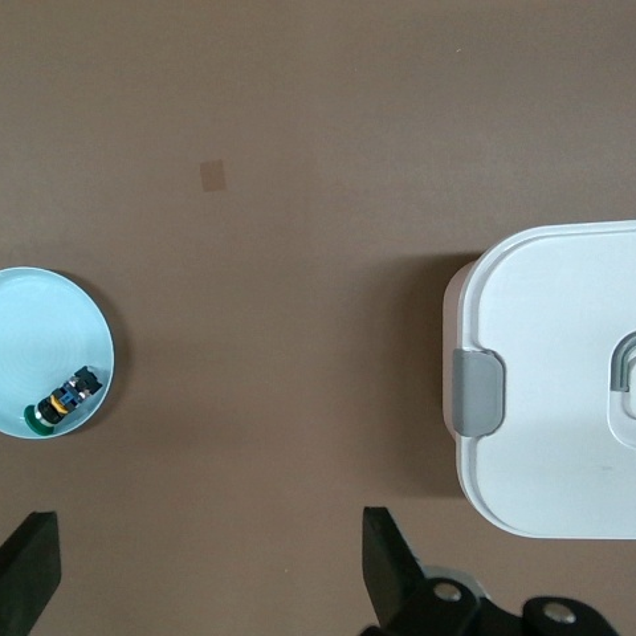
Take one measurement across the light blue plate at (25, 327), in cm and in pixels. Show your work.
Real size ~ 18.1 cm
Edges: (29, 268), (29, 437)
Size in the image = 437 - 268 = 169 px
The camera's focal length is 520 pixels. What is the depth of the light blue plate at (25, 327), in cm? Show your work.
Depth = focal length * real size / size in the image = 520 * 18.1 / 169 = 55.7 cm
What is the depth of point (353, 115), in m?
0.50
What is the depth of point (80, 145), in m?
0.53
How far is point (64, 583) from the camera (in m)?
0.59
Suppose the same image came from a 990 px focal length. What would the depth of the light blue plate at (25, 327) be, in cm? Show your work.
Depth = focal length * real size / size in the image = 990 * 18.1 / 169 = 106.0 cm
